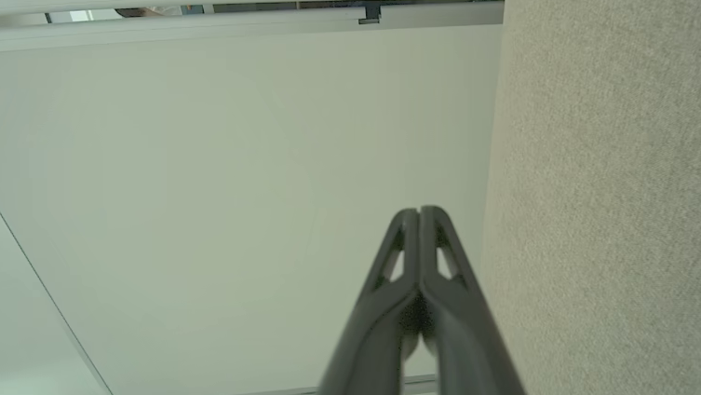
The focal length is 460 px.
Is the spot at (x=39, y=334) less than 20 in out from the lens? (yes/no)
no
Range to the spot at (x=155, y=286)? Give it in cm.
106.6
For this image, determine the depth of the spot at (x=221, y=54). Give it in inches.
31.9
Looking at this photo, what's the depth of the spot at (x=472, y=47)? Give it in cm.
78.1
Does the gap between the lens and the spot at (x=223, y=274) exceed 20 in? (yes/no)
yes
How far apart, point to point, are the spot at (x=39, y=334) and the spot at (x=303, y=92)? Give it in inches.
32.4
